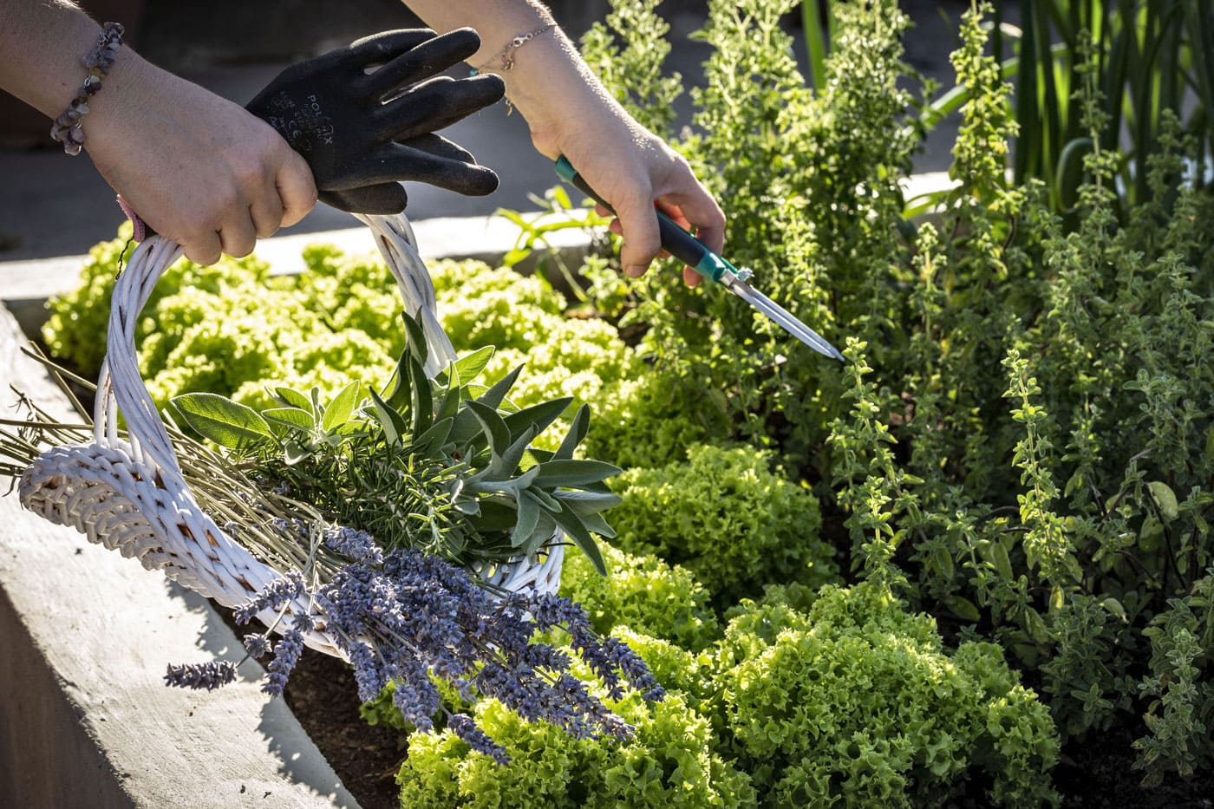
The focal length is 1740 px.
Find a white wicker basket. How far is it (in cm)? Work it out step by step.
Location: (151, 470)
Endpoints: (23, 478), (562, 536)
Apparent size = √((562 − 23)² + (536 − 478)²) = 542 px
True size ≈ 25.9 cm
Depth = focal length × true size ÷ apparent size = 1740 × 25.9 ÷ 542 = 83.1 cm
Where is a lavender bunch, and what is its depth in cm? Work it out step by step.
Location: (447, 642)
Endpoints: (251, 602), (662, 693)
Apparent size = √((662 − 251)² + (693 − 602)²) = 421 px
True size ≈ 19.5 cm
Depth = focal length × true size ÷ apparent size = 1740 × 19.5 ÷ 421 = 80.6 cm
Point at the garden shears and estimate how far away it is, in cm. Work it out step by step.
Location: (712, 267)
Endpoints: (558, 160), (840, 357)
Apparent size = √((840 − 558)² + (357 − 160)²) = 344 px
True size ≈ 19.8 cm
Depth = focal length × true size ÷ apparent size = 1740 × 19.8 ÷ 344 = 100.2 cm
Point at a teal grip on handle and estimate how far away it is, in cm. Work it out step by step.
Location: (665, 232)
Endpoints: (556, 164), (736, 273)
Apparent size = √((736 − 556)² + (273 − 164)²) = 210 px
True size ≈ 12.3 cm
Depth = focal length × true size ÷ apparent size = 1740 × 12.3 ÷ 210 = 101.9 cm
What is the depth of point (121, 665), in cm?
106.8
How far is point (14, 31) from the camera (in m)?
0.813
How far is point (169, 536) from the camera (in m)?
0.821
